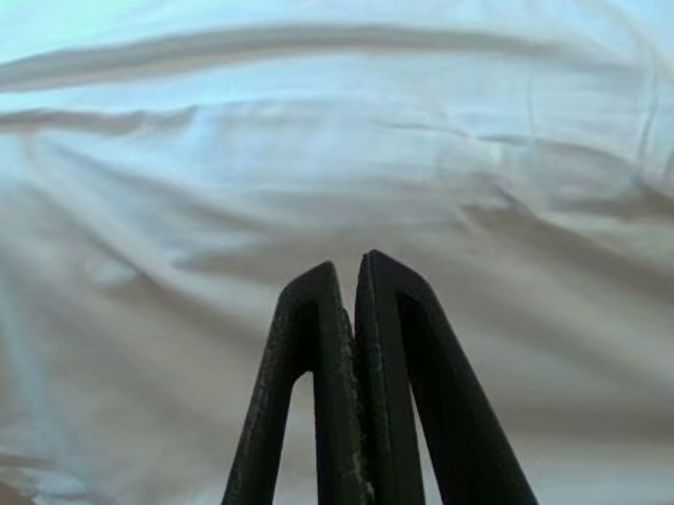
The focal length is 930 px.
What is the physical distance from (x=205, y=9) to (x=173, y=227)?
0.380 ft

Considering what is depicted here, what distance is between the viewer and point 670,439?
520mm

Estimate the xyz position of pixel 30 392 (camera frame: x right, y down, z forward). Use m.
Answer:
(-0.165, 0.075, 0.484)

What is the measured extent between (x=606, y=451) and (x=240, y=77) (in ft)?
0.94

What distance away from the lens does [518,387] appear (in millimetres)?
494

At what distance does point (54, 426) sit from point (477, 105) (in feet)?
0.91

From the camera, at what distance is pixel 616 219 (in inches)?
17.60

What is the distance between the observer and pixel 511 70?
450 millimetres

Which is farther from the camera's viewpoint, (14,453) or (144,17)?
(14,453)

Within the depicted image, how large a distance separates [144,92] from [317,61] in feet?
0.28

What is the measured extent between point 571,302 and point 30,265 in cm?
26.6

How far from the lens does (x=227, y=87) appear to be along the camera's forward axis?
0.45 metres

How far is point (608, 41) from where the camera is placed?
1.499ft

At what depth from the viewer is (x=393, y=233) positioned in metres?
0.44

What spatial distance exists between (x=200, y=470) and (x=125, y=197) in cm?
16.2

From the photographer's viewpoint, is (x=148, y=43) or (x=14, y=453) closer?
(x=148, y=43)

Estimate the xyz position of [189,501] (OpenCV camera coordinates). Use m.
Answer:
(-0.084, 0.141, 0.509)

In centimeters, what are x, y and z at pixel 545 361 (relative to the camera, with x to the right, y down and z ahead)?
(10.7, 5.7, 48.5)

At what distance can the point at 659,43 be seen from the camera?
0.46 metres

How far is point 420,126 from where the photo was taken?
1.442 ft
